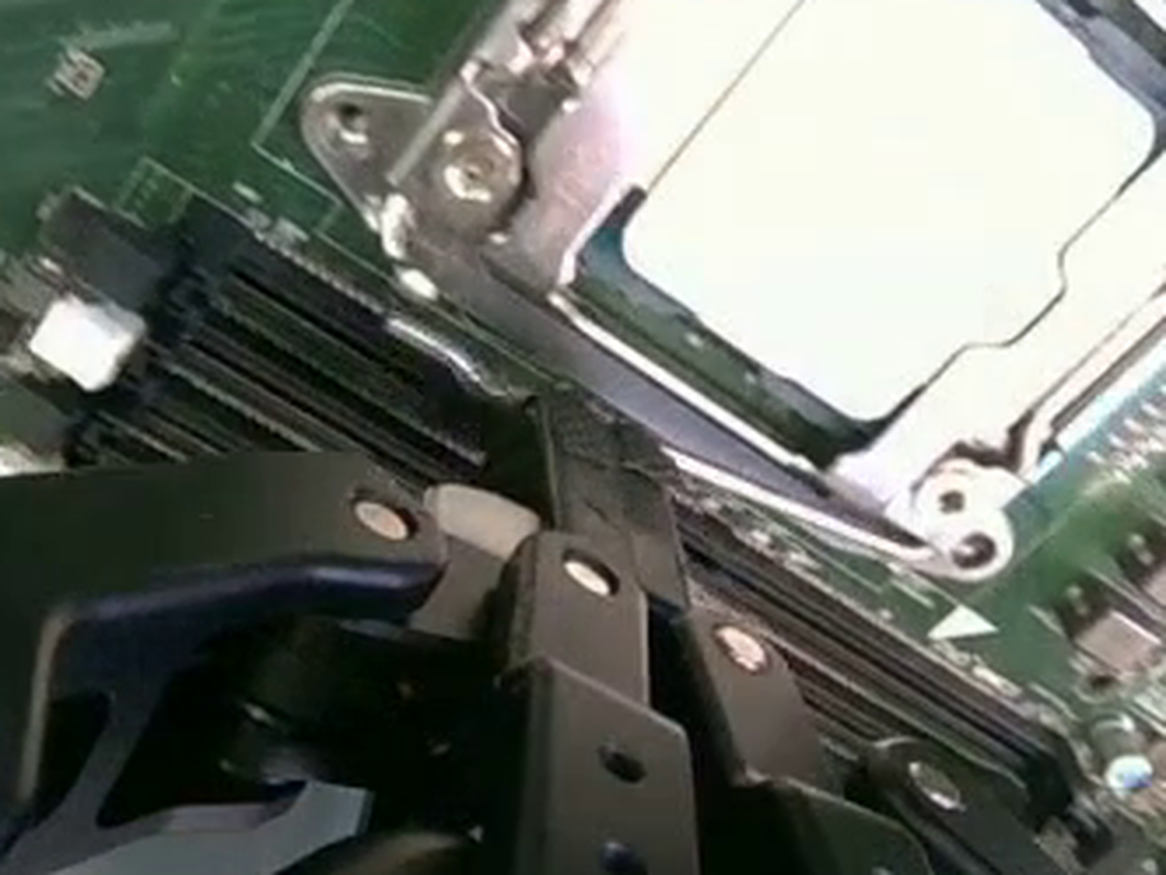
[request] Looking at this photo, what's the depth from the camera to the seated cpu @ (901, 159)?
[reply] 0.138 m.
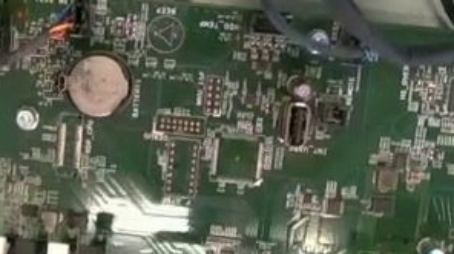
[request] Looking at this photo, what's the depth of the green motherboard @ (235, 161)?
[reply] 0.207 m.
